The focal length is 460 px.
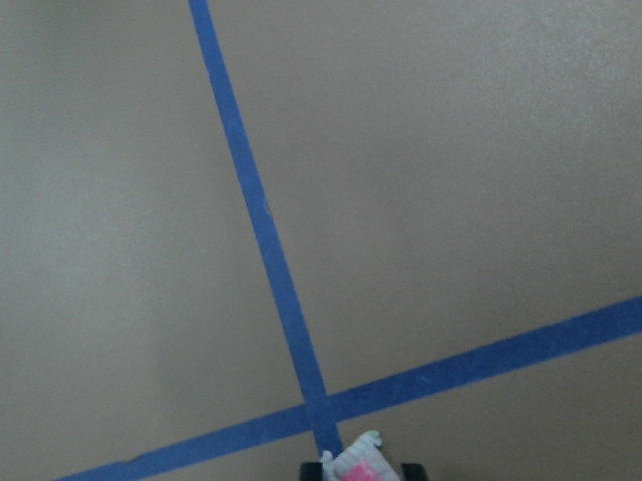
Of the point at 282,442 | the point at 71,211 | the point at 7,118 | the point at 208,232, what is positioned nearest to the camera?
the point at 282,442

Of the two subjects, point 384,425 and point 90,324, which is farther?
point 90,324

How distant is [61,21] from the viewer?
0.929 ft

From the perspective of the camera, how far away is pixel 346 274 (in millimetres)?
180

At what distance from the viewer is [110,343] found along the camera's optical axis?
0.22 m

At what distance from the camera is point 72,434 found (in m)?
0.22

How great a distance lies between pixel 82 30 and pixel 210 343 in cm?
20.7

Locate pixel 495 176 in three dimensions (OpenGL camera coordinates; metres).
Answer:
(0.062, 0.022, -0.164)

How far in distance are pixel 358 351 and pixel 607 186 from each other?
0.331 ft

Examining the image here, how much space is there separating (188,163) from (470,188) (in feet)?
0.43

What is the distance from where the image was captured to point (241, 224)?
204 millimetres

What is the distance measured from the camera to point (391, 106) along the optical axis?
0.606ft

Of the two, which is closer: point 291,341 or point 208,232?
point 291,341

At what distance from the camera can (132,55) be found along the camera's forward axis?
25.2cm

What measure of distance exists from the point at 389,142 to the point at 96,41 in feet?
0.63

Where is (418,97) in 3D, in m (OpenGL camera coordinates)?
(0.038, 0.055, -0.181)

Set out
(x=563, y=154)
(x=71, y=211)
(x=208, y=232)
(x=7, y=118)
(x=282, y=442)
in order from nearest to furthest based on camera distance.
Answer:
(x=563, y=154) < (x=282, y=442) < (x=208, y=232) < (x=71, y=211) < (x=7, y=118)

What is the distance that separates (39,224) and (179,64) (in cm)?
12.0

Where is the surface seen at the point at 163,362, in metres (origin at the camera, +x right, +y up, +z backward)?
(-0.071, -0.056, -0.209)

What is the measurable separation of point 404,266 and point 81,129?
0.20m

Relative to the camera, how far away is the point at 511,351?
152 millimetres

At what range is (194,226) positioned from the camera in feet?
0.70
